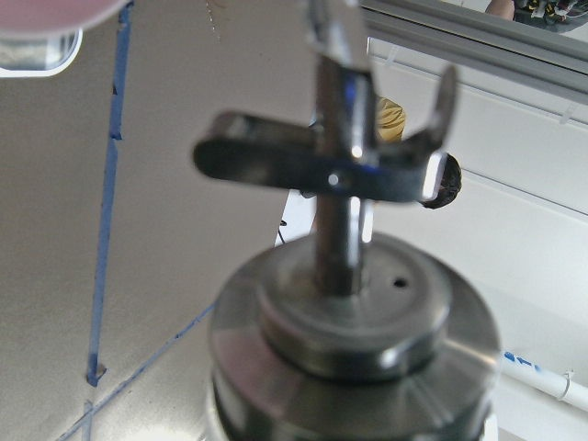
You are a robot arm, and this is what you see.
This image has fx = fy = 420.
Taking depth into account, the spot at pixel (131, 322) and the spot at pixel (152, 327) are 0.046 m apart.
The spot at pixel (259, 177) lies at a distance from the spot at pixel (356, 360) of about 0.052 m.
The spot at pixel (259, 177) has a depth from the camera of 0.110 m.
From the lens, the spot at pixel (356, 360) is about 0.107 m away.
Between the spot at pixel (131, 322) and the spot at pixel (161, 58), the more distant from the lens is the spot at pixel (131, 322).
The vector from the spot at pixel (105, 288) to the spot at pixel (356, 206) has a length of 0.274 m.
